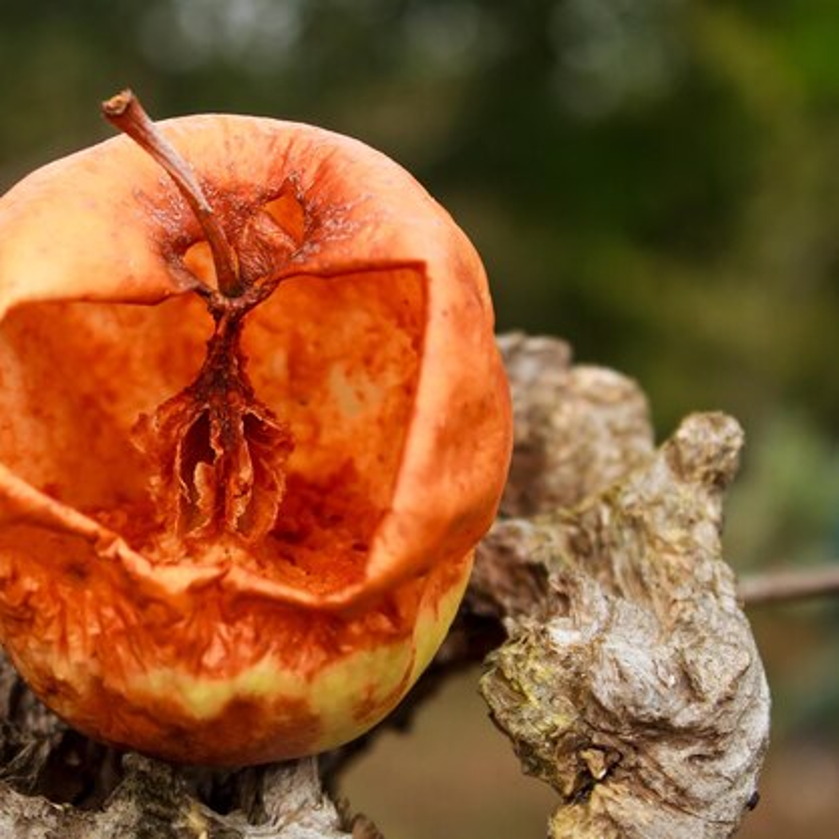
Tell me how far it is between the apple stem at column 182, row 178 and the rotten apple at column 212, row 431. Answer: 35mm
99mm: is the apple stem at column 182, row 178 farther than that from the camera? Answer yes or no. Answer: Yes
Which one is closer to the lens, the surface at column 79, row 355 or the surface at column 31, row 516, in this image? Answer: The surface at column 31, row 516
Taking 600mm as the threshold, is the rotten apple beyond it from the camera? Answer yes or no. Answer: No
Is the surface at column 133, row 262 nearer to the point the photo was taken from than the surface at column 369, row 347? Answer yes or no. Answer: Yes
